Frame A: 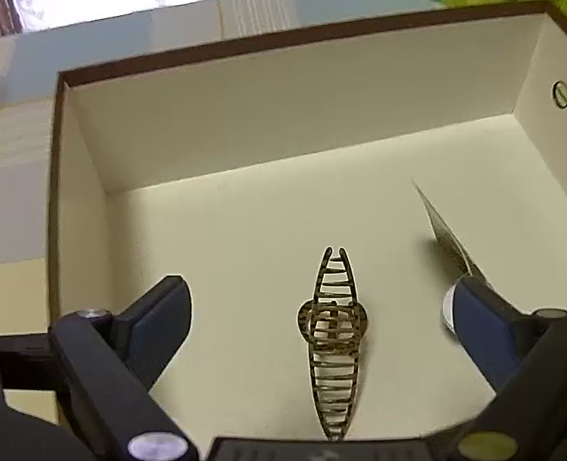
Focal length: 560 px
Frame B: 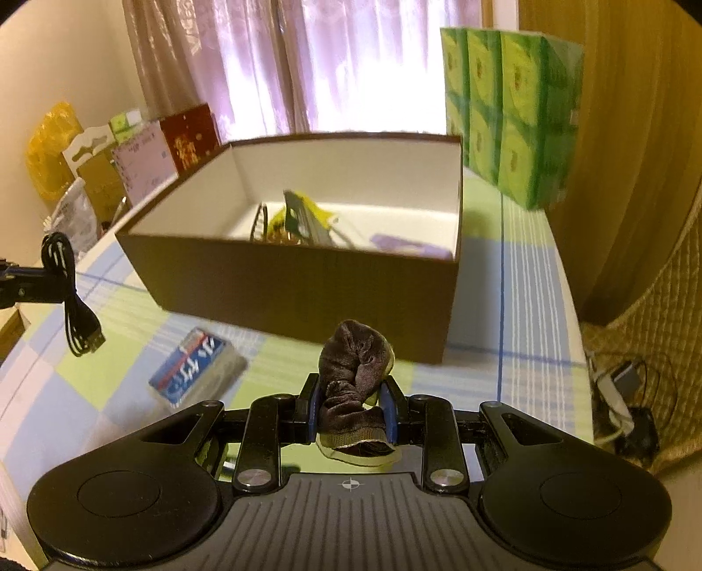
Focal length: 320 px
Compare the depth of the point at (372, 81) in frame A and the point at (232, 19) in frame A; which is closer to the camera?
The point at (372, 81) in frame A.
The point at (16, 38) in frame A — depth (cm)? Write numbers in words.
Fifty-two centimetres.
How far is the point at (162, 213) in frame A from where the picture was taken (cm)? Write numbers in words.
Thirty-nine centimetres.
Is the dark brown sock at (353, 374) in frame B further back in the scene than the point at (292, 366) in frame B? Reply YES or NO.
NO.
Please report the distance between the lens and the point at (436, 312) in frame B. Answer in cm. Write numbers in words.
Twenty-two centimetres.
